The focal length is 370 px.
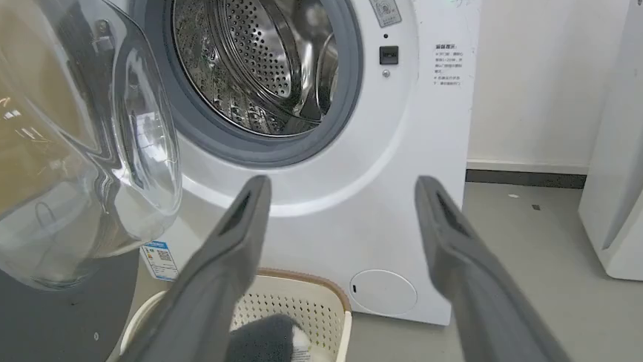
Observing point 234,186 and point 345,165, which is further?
point 234,186

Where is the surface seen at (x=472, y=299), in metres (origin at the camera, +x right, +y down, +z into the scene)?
(0.030, 0.024, 0.073)

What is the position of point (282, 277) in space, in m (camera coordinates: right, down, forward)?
(-0.063, 0.157, 0.601)

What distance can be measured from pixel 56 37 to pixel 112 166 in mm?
103

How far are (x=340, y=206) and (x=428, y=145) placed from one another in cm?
16.2

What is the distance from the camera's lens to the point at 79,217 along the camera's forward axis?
276mm

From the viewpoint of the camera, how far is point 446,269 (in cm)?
8.6

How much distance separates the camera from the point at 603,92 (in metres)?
0.785

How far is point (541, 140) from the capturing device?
89.1cm

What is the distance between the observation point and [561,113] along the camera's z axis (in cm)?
83.9

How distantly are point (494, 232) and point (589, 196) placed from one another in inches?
8.34

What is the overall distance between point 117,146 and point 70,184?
53mm

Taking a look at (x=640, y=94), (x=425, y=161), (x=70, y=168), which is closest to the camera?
(x=70, y=168)

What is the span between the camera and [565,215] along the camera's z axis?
0.854 meters

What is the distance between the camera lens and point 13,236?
0.813 ft

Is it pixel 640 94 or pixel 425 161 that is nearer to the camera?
pixel 425 161

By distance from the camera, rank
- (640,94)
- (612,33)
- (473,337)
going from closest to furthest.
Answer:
1. (473,337)
2. (640,94)
3. (612,33)

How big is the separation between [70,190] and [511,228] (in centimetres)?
86.0

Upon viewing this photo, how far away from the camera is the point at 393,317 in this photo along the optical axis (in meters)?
0.678

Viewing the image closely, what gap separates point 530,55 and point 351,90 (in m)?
0.575

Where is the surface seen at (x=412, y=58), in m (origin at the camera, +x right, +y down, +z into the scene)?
(0.106, -0.142, 0.414)

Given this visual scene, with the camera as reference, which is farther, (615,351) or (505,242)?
(505,242)

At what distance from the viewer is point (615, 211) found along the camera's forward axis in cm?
64.2
